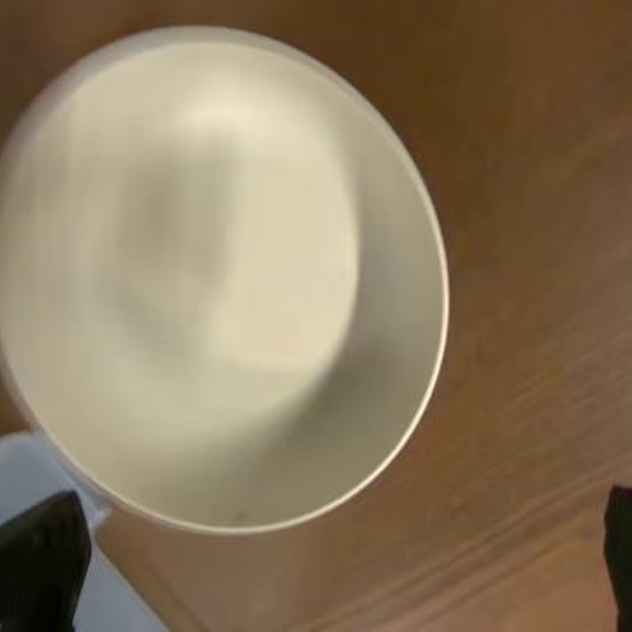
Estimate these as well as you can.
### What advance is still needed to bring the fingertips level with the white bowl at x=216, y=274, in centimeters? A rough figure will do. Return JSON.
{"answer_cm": 20}

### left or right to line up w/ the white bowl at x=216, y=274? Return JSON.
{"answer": "left"}

